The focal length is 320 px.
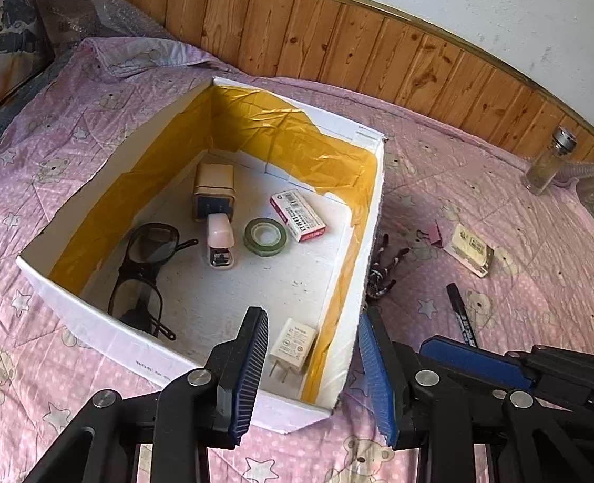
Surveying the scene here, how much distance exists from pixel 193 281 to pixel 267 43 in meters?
0.54

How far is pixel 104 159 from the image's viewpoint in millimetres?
392

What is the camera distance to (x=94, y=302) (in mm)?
260

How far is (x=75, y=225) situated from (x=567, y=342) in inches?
25.98

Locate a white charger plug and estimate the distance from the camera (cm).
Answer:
[293,343], 27.7 cm

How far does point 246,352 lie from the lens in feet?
0.31

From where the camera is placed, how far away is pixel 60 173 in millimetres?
355

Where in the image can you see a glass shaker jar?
(548, 162)

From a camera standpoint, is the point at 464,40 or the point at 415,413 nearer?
the point at 415,413

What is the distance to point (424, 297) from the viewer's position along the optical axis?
37.1cm

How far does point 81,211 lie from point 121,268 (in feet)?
0.24

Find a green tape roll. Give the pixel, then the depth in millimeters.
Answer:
[265,237], 366 millimeters

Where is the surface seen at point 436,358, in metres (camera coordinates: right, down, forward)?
(0.066, 0.056, 0.137)

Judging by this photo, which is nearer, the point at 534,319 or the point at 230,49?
the point at 534,319

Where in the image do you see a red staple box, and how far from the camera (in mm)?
(297, 215), 385 mm

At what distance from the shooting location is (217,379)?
0.270ft

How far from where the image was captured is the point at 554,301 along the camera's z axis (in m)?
0.42

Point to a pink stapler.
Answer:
[221, 238]

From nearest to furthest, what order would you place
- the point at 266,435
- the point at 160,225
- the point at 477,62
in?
1. the point at 266,435
2. the point at 160,225
3. the point at 477,62

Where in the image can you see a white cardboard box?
[112,331]

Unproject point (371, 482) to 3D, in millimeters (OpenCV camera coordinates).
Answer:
(63, 217, 225)

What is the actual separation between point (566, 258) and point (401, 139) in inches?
17.72

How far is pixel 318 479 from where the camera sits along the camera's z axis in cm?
22.1
